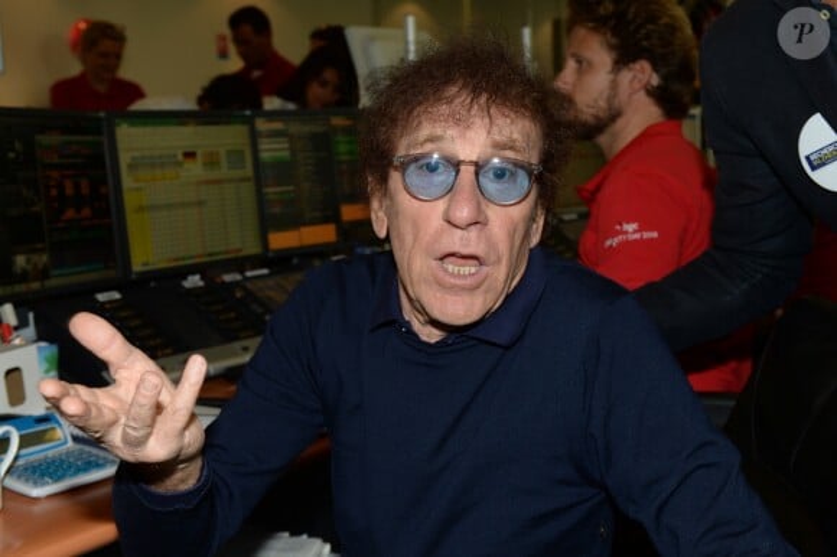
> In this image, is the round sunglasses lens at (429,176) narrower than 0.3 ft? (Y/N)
Y
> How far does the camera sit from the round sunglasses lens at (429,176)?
Maybe 5.3 ft.
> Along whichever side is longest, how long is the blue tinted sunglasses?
Approximately 0.5 ft.
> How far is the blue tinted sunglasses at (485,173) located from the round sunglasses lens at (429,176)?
I'd say 0.2 ft.
